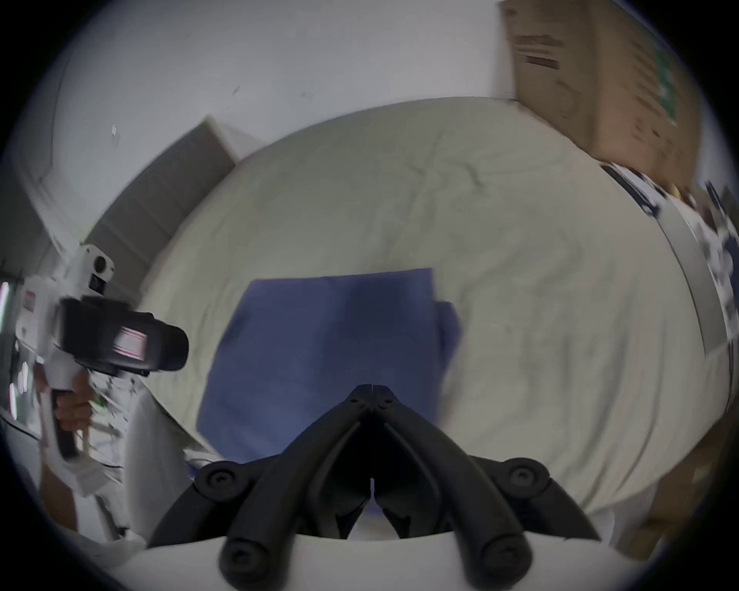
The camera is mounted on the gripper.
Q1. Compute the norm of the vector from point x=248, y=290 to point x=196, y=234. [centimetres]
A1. 50.3 centimetres

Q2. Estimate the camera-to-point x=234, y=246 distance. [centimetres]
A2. 38.4 centimetres

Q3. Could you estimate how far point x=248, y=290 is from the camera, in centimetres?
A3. 29.0 centimetres

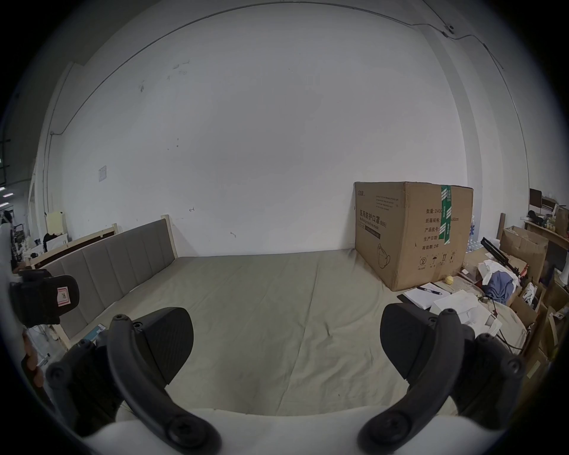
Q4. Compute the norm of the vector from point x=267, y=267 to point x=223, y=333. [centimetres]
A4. 54.7 centimetres

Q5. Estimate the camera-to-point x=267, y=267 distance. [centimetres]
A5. 102.2 centimetres

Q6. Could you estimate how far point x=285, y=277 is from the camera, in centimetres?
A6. 89.3 centimetres

